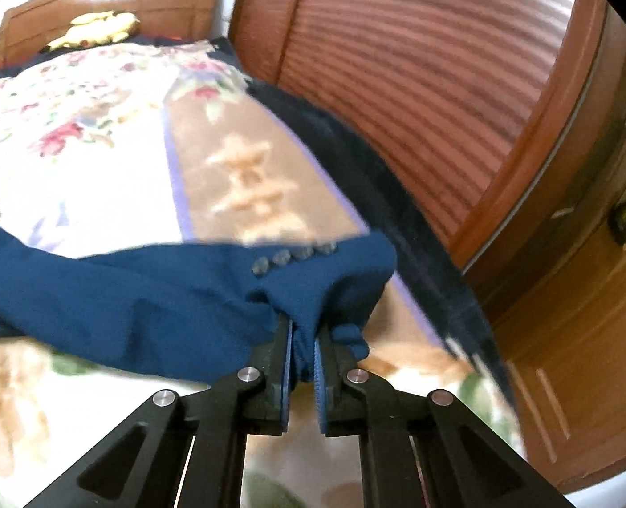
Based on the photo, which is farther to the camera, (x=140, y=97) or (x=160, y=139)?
(x=140, y=97)

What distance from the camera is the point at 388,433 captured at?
0.178 feet

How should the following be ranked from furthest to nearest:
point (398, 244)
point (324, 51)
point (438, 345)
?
point (324, 51)
point (398, 244)
point (438, 345)

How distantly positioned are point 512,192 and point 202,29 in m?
1.703

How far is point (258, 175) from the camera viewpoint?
0.263 meters

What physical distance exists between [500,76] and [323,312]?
0.309m

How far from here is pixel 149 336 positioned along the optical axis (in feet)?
0.435

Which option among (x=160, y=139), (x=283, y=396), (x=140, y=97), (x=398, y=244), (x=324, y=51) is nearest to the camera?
(x=283, y=396)

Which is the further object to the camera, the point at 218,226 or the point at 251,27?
the point at 251,27

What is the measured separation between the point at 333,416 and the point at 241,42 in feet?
4.404

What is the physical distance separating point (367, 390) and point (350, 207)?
8.26 inches

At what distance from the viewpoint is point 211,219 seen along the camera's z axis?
228mm

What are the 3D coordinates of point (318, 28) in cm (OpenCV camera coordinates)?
(2.0, -49.1, 45.0)

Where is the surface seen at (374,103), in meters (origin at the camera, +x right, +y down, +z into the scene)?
(0.100, -0.239, 0.383)

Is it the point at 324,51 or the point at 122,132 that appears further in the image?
the point at 324,51

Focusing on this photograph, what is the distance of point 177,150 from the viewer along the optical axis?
0.929ft

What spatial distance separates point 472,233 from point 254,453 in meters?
0.305

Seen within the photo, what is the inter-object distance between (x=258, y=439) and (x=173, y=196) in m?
0.226

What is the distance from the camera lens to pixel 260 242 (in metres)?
0.220

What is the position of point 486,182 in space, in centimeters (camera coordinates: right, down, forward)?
(19.8, -8.0, 25.9)

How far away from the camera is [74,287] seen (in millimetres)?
129

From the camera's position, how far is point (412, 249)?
0.268m

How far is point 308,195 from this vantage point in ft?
0.845
